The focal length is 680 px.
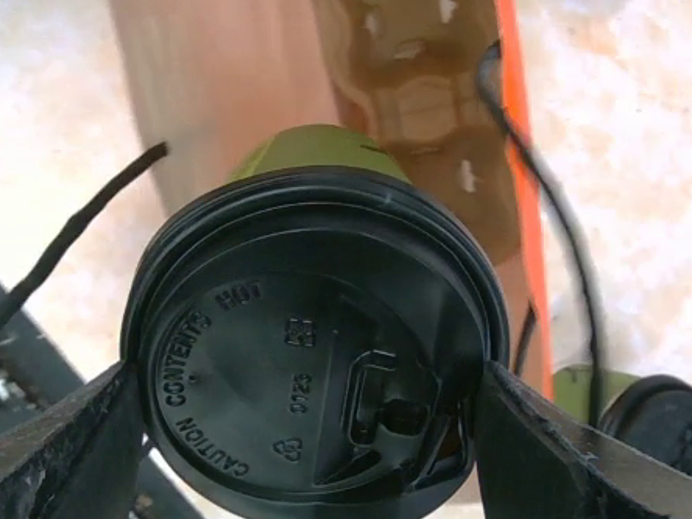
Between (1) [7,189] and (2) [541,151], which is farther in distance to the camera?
(2) [541,151]

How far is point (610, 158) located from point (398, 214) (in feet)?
1.528

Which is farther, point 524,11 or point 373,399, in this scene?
point 524,11

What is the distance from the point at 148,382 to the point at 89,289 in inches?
12.70

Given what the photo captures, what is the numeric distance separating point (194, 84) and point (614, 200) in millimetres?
343

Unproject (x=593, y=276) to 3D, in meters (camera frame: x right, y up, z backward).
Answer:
(0.201, -0.014, -0.552)

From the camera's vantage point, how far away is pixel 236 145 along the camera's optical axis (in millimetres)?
445

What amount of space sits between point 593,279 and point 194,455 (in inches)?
18.40

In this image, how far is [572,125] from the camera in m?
0.534

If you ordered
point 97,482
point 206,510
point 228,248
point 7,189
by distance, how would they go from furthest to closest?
point 206,510, point 7,189, point 228,248, point 97,482

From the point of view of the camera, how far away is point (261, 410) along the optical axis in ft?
0.472

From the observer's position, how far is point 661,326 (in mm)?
578

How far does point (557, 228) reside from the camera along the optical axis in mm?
539

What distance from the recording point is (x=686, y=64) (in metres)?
0.562

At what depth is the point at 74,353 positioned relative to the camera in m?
0.435

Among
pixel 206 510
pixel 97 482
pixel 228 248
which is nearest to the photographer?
pixel 97 482

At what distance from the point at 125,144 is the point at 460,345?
1.155ft

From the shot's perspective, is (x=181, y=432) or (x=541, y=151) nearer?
(x=181, y=432)

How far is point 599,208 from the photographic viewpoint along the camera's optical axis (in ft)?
1.800

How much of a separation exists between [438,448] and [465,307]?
33mm

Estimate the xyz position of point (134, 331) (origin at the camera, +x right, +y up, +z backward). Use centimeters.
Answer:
(-4.4, -1.5, -13.8)

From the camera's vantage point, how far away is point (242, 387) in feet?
0.464

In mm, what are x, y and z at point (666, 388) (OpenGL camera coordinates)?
(209, -85, -440)
